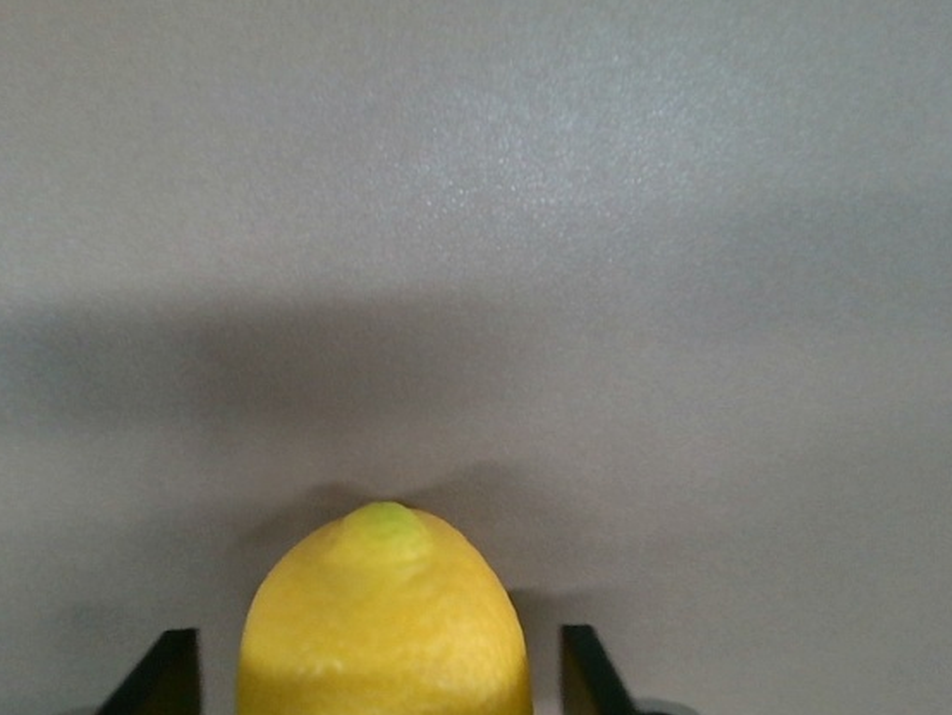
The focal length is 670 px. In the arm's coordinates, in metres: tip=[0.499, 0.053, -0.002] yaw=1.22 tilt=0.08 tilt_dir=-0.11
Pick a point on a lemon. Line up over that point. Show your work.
Lemon: pixel (382, 678)
Where the gripper would land: (379, 643)
Offset right in the image ≈ 0.003 m
Offset up in the image ≈ 0.019 m, ignoring height (the point only appears below the landing spot because of the viewpoint)
Image right, in the arm's axes = (cos(yaw), sin(yaw)) = (cos(1.22), sin(1.22)) = (0.344, 0.939)
Image up, in the arm's axes = (-sin(yaw), cos(yaw)) = (-0.939, 0.344)
Move = offset right × image right + offset up × image up = 0.003 × (0.344, 0.939) + 0.019 × (-0.939, 0.344) = (-0.017, 0.009) m
Goal = tip + move = (0.499, 0.053) + (-0.017, 0.009) = (0.482, 0.062) m
Distance to move = √((-0.017)² + 0.009²) = 0.019 m
Lined up already (within 0.02 m)? 0.019 < 0.02, so yes
